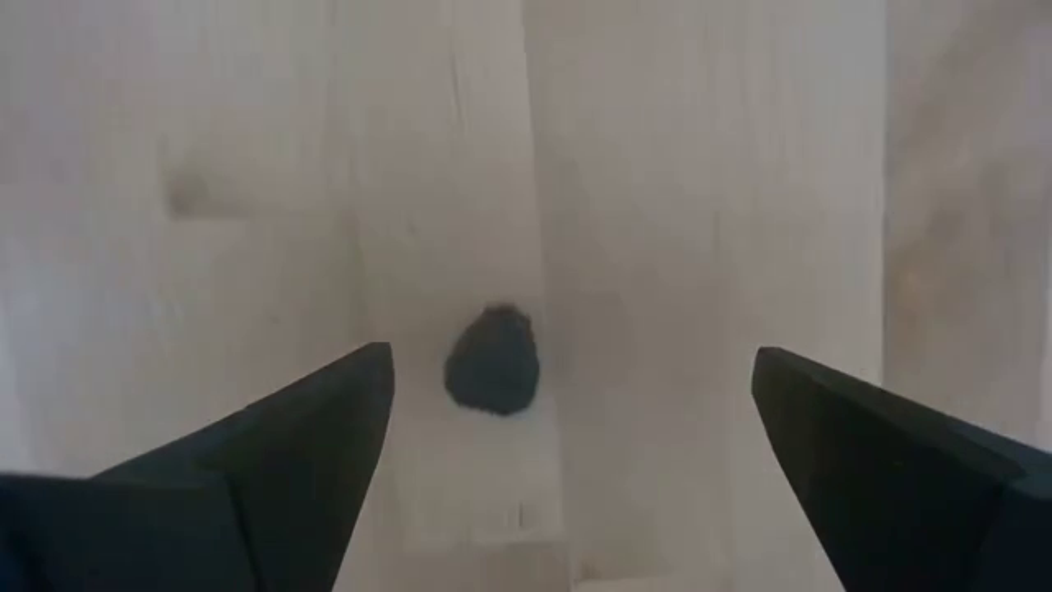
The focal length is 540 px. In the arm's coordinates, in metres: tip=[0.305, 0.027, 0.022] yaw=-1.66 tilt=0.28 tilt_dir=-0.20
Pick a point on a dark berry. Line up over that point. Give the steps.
Dark berry: at (493, 364)
Spot straight below the gripper: (563, 354)
Error right in the image ≈ -0.019 m
Error up in the image ≈ -0.003 m
Image right, in the arm's axes = (cos(yaw), sin(yaw)) = (cos(-1.66), sin(-1.66)) = (-0.089, -0.996)
Image up, in the arm's axes = (-sin(yaw), cos(yaw)) = (0.996, -0.089)
Move = error right × image right + error up × image up = -0.019 × (-0.089, -0.996) + (-0.003) × (0.996, -0.089) = (-0.001, 0.019) m
Target = tip + move = (0.305, 0.027) + (-0.001, 0.019) = (0.304, 0.046) m
Length of the move = √((-0.001)² + 0.019²) = 0.019 m
Already lined up (within 0.02 m)? 0.019 < 0.02, so yes
